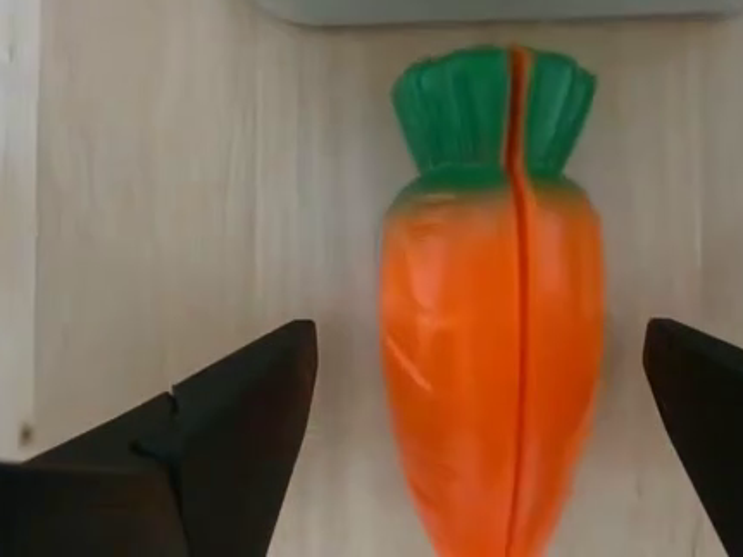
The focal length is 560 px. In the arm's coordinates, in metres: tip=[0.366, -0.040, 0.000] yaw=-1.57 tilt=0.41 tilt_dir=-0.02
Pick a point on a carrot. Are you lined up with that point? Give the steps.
Carrot: pixel (493, 366)
Spot straight below the gripper: (487, 348)
Error right in the picture ≈ -0.002 m
Error up in the picture ≈ 0.000 m
Picture right, in the arm's axes = (cos(yaw), sin(yaw)) = (cos(-1.57), sin(-1.57)) = (0.001, -1.000)
Picture up, in the arm's axes = (-sin(yaw), cos(yaw)) = (1.000, 0.001)
Move = error right × picture right + error up × picture up = -0.002 × (0.001, -1.000) + 0.000 × (1.000, 0.001) = (0.000, 0.002) m
Target = tip + move = (0.366, -0.040) + (0.000, 0.002) = (0.366, -0.038) m
Length of the move = √(0.000² + 0.002²) = 0.002 m
Lined up (within 0.02 m)? 0.002 < 0.02, so yes
